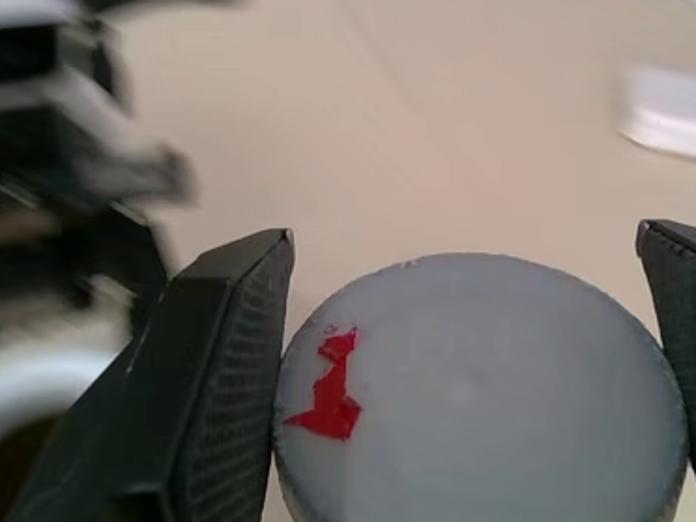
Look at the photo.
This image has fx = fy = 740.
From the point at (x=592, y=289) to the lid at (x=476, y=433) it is 2.7 cm.
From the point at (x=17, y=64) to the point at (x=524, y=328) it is 12.3 cm.
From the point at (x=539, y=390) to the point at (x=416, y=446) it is 1.6 cm.
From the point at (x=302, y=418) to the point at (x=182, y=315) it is 1.9 cm.
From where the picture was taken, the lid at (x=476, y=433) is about 8.0 cm away.
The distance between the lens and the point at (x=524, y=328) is 9.0 cm.
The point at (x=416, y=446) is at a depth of 8.0 cm.
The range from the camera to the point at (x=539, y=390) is 8.4 cm.
